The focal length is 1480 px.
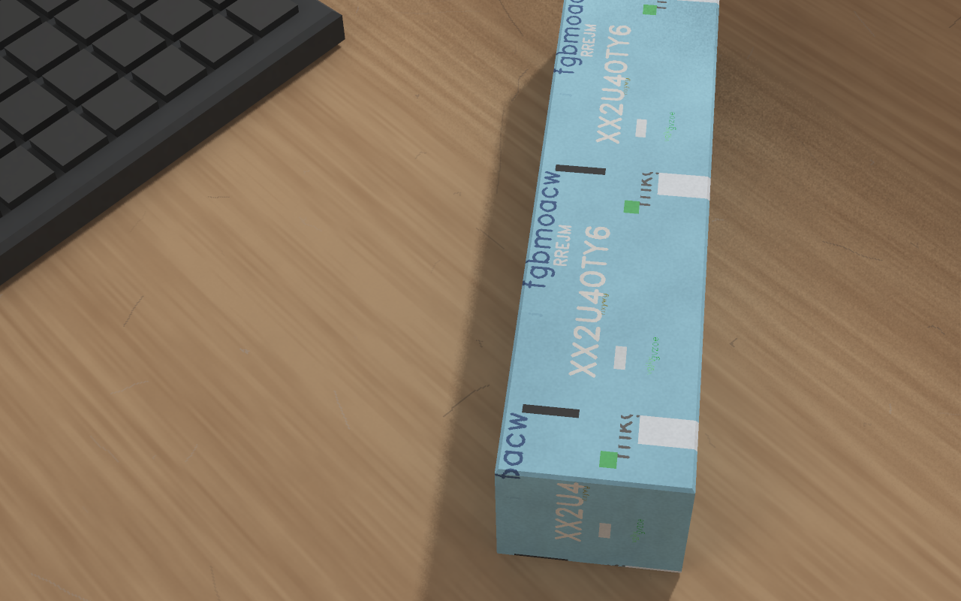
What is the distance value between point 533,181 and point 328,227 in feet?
0.204

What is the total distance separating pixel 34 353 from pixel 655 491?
0.586ft

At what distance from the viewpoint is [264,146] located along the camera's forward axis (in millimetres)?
449

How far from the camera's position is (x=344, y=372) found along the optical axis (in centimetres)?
39.6

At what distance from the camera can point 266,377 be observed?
1.299 feet

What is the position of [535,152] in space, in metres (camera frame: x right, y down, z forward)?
(0.017, -0.044, 0.445)

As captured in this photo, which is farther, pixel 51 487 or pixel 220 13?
pixel 220 13

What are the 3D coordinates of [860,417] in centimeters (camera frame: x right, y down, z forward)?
(9.9, 3.0, 38.4)

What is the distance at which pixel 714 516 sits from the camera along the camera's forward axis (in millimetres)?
367

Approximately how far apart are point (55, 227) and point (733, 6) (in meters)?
0.226

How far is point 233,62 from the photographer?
0.452 meters

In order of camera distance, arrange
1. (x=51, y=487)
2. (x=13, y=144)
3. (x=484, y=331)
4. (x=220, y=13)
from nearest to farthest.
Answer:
1. (x=51, y=487)
2. (x=484, y=331)
3. (x=13, y=144)
4. (x=220, y=13)

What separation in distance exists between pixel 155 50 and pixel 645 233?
6.82 inches

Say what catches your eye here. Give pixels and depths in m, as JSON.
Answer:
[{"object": "box", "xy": [613, 293], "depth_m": 0.362}]

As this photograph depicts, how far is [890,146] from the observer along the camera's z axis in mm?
443

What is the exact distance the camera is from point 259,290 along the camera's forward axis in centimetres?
41.5

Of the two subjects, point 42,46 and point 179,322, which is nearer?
point 179,322

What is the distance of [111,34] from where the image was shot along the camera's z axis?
1.499ft
